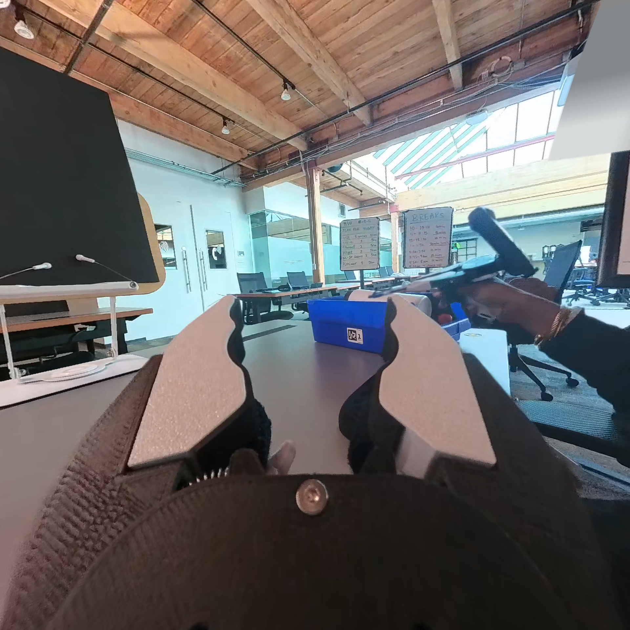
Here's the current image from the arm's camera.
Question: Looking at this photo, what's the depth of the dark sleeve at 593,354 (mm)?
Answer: From where the picture was taken, the dark sleeve at 593,354 is about 345 mm away.

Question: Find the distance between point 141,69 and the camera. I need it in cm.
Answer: Point 141,69 has a depth from the camera of 316.3 cm.

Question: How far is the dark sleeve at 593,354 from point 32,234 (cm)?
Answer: Taking depth into account, the dark sleeve at 593,354 and point 32,234 are 84.9 cm apart.

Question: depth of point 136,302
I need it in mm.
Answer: Measured from the camera, point 136,302 is 4339 mm away.

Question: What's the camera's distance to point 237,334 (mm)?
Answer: Point 237,334 appears at a camera distance of 99 mm.

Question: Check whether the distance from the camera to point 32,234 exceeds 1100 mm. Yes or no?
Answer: No

